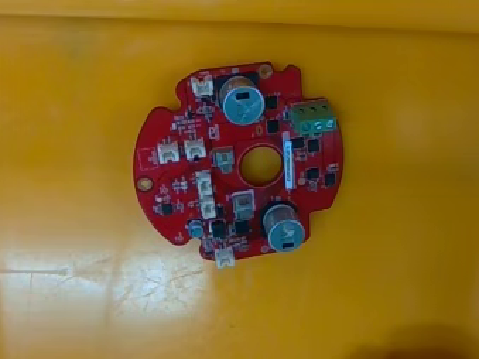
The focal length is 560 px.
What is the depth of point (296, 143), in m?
0.239
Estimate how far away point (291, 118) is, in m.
0.232
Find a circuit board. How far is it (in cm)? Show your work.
Location: (190, 171)
Edges: (136, 188), (339, 137)
Size in the image = sqrt((339 - 136)**2 + (188 - 137)**2) = 209 px
Physical size ~ 9.1 cm
Distance from the camera = focal length * physical size / size in the image = 560 * 9.1 / 209 = 24.4 cm
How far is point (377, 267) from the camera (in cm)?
27.5
